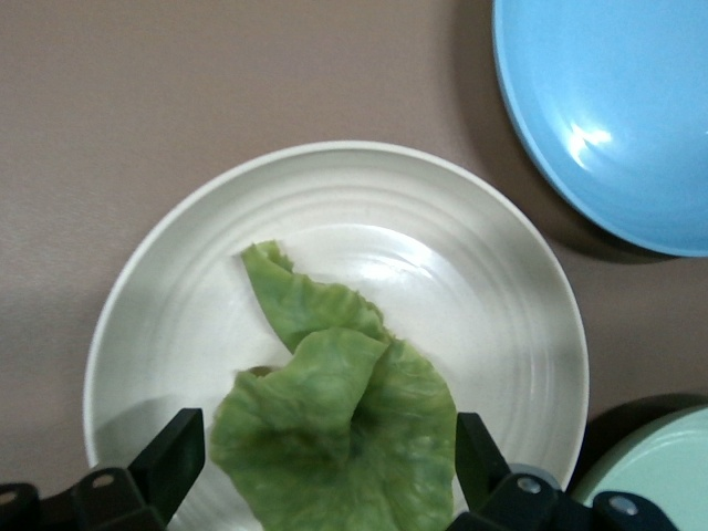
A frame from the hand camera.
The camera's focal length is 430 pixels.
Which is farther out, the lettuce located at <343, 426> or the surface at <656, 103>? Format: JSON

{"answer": "surface at <656, 103>"}

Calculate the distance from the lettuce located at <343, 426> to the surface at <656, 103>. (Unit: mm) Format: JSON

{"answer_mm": 210}

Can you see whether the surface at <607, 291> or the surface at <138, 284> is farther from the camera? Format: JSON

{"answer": "surface at <607, 291>"}

